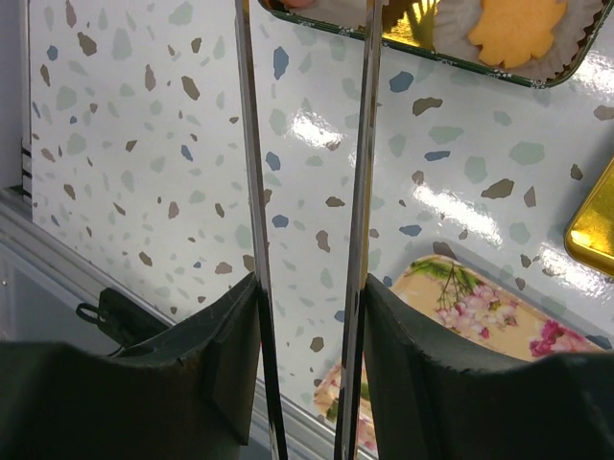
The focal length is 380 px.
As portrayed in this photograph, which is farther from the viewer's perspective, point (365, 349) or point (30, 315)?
point (30, 315)

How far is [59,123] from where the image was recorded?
381 millimetres

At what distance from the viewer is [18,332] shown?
575mm

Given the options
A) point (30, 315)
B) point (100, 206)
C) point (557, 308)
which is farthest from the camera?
point (30, 315)

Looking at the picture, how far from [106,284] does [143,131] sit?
0.207m

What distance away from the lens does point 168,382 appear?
54 mm

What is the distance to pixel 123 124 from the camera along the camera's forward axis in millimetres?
349

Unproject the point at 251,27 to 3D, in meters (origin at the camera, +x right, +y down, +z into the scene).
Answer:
(-0.045, -0.150, 0.270)

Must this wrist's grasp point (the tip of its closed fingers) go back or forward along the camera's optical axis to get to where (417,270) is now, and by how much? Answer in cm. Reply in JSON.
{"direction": "forward", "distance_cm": 13.8}

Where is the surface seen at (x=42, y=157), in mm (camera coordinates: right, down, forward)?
(-301, -87, 412)

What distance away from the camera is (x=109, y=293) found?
440 mm

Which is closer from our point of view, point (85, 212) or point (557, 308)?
point (557, 308)

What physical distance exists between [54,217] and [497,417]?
0.521 meters

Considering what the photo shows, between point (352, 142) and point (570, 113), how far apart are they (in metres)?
0.134

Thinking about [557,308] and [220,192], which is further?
[220,192]

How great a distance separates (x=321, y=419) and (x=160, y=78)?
0.363 metres

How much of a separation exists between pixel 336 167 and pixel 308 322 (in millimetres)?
151

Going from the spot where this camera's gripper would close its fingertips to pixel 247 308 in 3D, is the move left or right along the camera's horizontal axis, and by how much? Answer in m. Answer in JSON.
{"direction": "left", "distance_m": 0.019}

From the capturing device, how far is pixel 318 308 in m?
0.342

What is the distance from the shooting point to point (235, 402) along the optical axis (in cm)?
9.8

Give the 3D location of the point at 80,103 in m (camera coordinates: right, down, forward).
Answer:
(-0.226, -0.128, 0.360)

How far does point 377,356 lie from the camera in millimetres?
110

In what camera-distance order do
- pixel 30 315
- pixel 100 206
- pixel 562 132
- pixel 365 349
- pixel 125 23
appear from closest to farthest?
pixel 365 349 → pixel 562 132 → pixel 125 23 → pixel 100 206 → pixel 30 315

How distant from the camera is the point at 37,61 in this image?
361 mm

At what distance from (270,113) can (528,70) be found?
0.174 meters

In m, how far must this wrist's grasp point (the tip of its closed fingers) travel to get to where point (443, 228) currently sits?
0.156

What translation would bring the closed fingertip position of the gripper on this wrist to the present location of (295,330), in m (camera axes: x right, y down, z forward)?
(-0.017, 0.073, 0.213)
